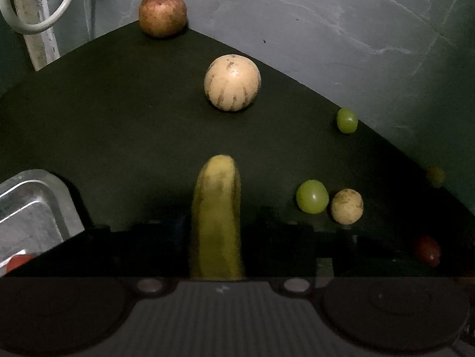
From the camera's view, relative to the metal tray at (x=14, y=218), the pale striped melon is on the right.
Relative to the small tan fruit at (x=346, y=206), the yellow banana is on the left in the image.
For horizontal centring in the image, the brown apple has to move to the right.
